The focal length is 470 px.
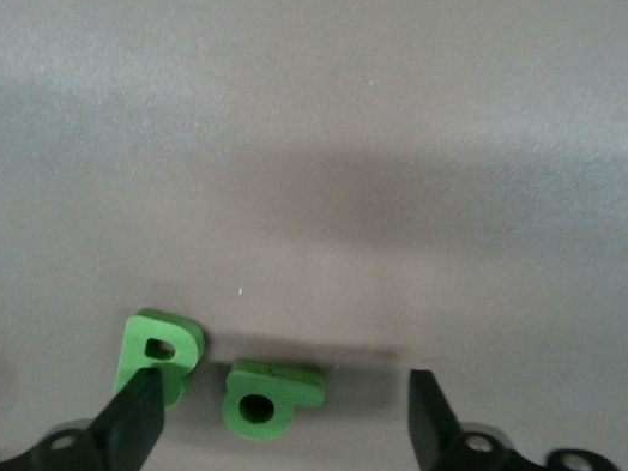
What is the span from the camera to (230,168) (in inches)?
5.83

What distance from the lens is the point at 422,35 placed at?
0.140 meters

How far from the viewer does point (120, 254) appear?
0.504ft

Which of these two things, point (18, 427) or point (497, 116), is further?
point (18, 427)

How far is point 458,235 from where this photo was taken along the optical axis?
0.497 feet

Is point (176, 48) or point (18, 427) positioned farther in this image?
point (18, 427)

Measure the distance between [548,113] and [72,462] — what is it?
159mm

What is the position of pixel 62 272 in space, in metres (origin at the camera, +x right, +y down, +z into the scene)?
(-0.084, 0.012, 0.155)

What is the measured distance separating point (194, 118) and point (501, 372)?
0.133 meters

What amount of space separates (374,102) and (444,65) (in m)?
0.024

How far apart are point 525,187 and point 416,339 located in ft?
0.201

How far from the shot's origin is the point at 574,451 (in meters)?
0.102

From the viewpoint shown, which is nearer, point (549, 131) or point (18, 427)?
point (549, 131)

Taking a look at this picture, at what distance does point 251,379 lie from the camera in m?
0.152

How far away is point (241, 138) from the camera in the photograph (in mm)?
146

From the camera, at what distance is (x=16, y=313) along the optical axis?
0.158 meters

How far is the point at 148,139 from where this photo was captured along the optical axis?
14.7 cm

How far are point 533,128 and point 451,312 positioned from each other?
2.55 inches

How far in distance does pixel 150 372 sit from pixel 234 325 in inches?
1.18

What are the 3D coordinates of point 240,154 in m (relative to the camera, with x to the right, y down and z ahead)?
(-0.023, -0.026, 0.147)

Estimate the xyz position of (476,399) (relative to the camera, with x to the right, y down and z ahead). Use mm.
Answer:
(56, 57, 161)
